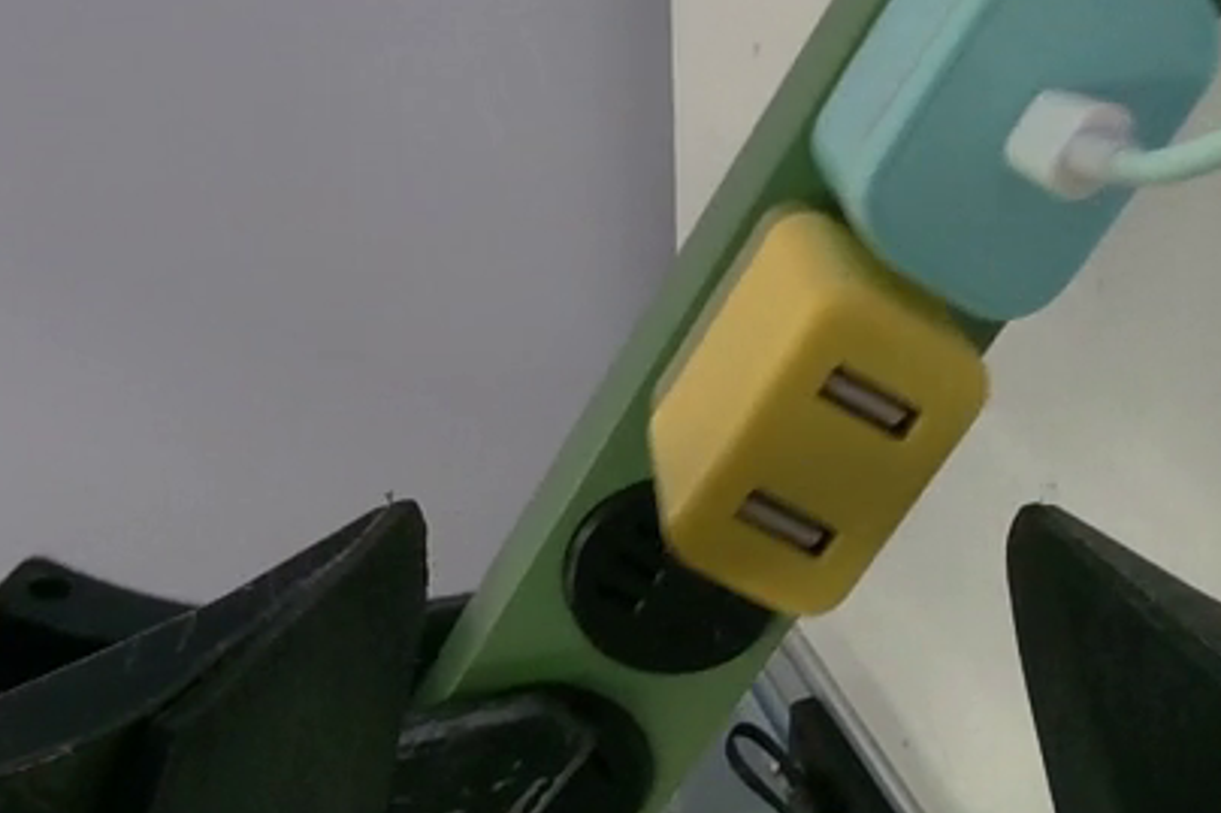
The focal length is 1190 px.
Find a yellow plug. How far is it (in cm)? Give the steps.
Location: (820, 391)
Endpoints: (699, 573), (896, 279)
Size in the image = √((896 - 699)² + (573 - 279)²) = 354 px
Actual size ≈ 4.3 cm
Depth = focal length · actual size / size in the image = 1190 · 4.3 / 354 = 14.5 cm
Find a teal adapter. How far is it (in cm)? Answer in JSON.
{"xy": [1023, 37], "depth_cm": 12.2}
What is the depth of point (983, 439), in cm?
32.8
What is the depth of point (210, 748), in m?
0.09
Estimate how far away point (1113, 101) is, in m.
0.12
